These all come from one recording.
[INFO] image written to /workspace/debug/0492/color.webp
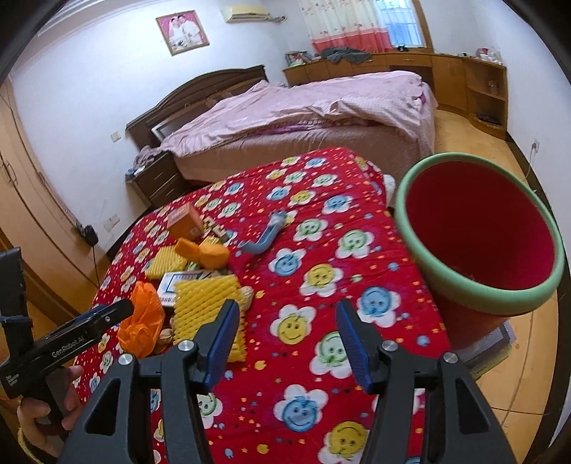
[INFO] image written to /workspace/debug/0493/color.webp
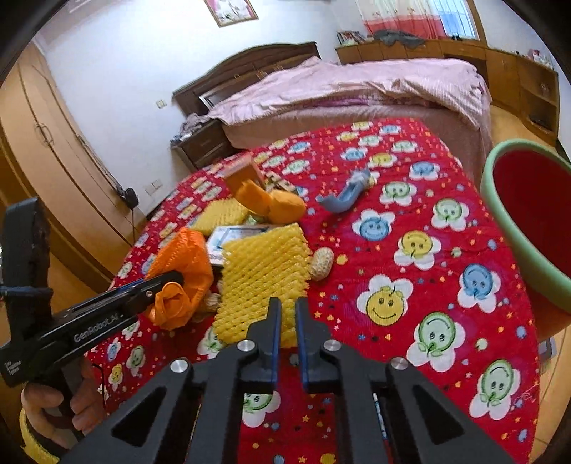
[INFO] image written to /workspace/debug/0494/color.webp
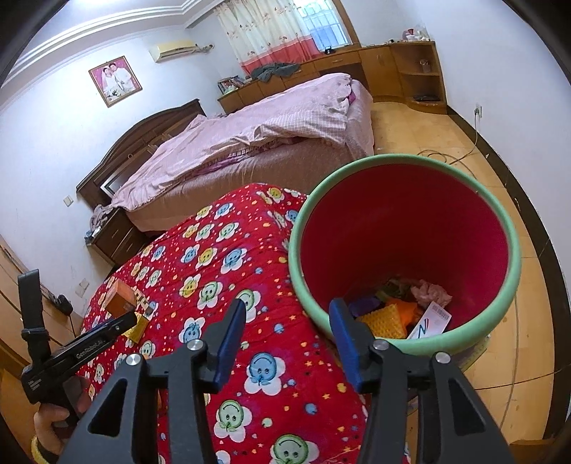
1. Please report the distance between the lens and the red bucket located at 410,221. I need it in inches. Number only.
11.3
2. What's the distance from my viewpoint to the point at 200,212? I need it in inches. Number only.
16.3
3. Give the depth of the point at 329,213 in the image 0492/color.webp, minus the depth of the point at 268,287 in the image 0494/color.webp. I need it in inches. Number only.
2.1
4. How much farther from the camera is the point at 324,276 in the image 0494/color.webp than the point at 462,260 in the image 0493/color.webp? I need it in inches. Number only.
6.2
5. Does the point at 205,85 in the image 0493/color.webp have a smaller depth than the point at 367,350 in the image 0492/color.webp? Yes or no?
no
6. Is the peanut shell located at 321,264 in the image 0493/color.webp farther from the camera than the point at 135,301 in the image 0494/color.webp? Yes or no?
no
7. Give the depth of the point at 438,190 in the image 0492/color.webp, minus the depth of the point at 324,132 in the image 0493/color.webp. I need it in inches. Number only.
-4.0
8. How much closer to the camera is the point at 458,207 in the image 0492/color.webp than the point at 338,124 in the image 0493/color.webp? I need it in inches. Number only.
23.8
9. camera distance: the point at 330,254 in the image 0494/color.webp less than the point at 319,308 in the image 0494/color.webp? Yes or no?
no
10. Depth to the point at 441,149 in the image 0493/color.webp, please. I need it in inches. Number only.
8.5
